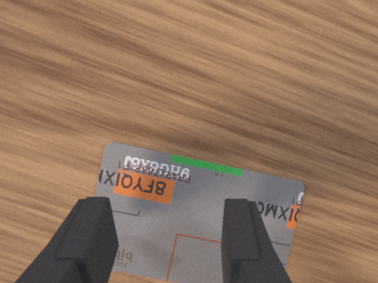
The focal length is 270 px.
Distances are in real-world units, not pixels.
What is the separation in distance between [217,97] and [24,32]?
0.081 metres

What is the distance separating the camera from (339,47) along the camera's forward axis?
108 mm

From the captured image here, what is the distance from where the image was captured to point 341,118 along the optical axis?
0.111 meters

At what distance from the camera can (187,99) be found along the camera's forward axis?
0.112 metres

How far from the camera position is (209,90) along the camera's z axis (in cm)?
11.1

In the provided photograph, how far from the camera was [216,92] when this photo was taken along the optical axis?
0.111 metres

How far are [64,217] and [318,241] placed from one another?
110mm

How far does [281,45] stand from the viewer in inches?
4.28

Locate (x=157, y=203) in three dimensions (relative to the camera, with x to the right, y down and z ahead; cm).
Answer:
(-1.3, 2.6, 11.6)

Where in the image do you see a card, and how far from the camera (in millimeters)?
[187, 212], 116 millimeters

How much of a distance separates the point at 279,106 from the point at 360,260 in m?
0.078

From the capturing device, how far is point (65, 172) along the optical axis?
11.6 cm

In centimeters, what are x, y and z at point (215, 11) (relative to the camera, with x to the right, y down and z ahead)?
(1.1, -5.3, 10.8)

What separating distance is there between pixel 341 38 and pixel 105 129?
4.14 inches

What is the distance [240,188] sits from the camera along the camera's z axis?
0.115m
